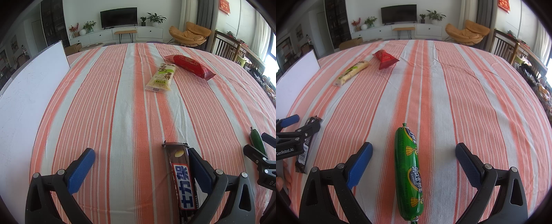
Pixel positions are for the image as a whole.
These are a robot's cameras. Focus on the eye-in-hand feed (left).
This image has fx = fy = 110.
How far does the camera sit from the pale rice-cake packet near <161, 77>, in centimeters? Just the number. 17.0
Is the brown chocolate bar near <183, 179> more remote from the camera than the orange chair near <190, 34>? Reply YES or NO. NO
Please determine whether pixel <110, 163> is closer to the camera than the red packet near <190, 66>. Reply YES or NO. YES
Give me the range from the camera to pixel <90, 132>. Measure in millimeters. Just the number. 125
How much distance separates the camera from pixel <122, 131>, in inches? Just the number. 5.0
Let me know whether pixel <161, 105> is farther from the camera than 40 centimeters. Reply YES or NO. NO
